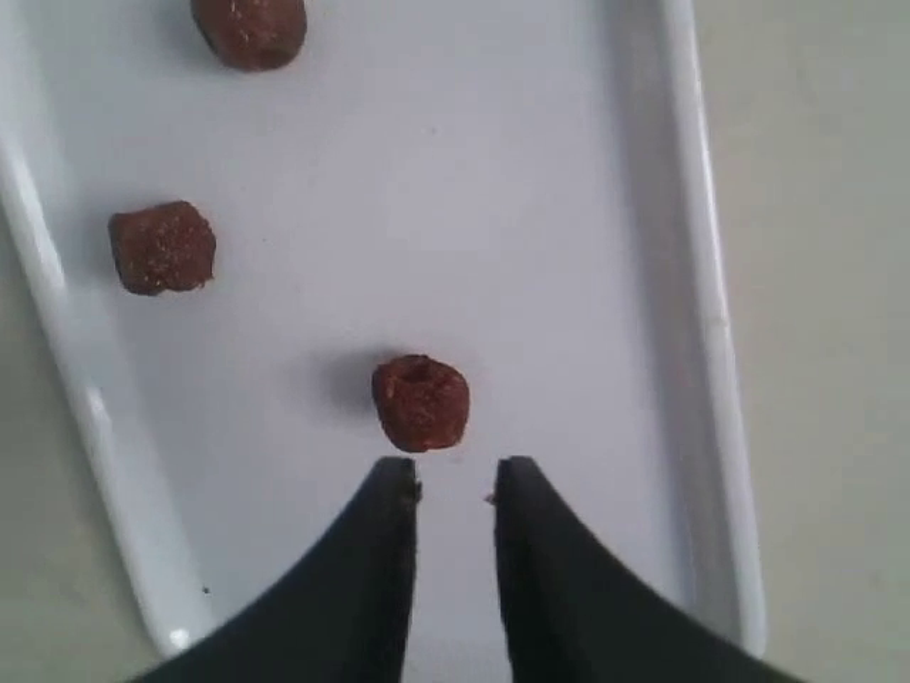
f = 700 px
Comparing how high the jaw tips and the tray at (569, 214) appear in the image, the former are lower.
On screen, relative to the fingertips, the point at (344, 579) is lower.
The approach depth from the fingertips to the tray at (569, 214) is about 8 cm.
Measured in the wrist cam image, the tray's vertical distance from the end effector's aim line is 4 cm up.
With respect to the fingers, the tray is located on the right.
